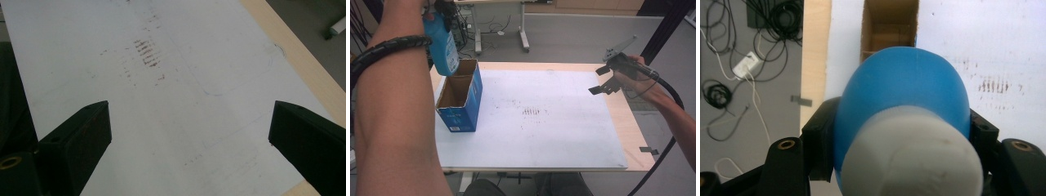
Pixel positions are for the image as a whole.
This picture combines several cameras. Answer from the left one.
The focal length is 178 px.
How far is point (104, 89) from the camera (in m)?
0.34
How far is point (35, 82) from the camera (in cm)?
33.3
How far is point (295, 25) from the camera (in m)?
1.27
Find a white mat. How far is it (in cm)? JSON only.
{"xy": [184, 122], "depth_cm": 32.5}
